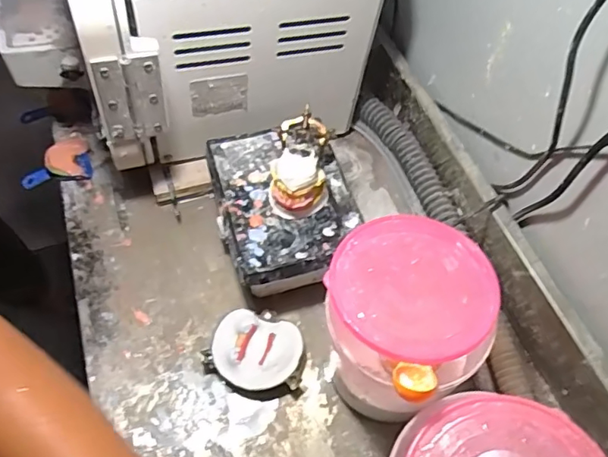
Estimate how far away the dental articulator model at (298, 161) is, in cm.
63.5
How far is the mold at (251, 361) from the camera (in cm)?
61.5
